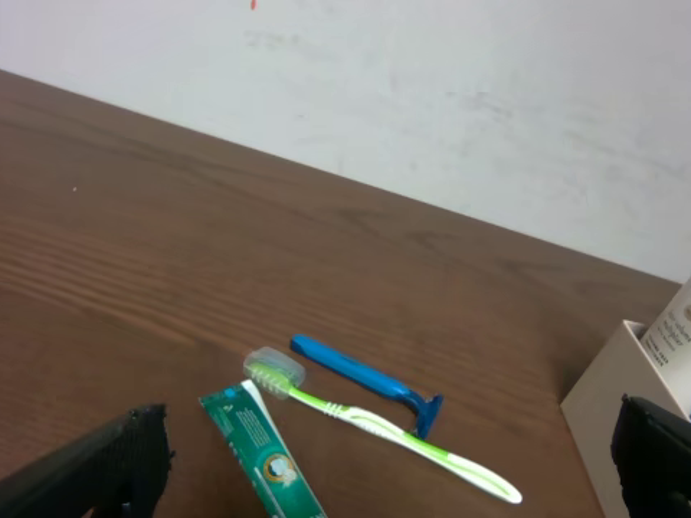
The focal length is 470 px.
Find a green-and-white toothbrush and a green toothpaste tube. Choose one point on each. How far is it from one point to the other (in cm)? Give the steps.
Green-and-white toothbrush: at (268, 374), depth ~ 29.6 cm
Green toothpaste tube: at (236, 409), depth ~ 27.0 cm
Difference in the image plane ~ 1.8 cm
Depth difference = 29.6 - 27.0 = 2.6 cm
Straight-line distance = sqrt(difference in the image plane**2 + depth difference**2) = sqrt(1.8**2 + 2.6**2) = 3.2 cm
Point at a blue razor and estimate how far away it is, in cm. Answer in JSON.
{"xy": [313, 350], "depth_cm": 32.8}
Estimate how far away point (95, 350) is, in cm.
28.7
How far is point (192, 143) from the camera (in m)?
0.57
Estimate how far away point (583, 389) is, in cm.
34.8
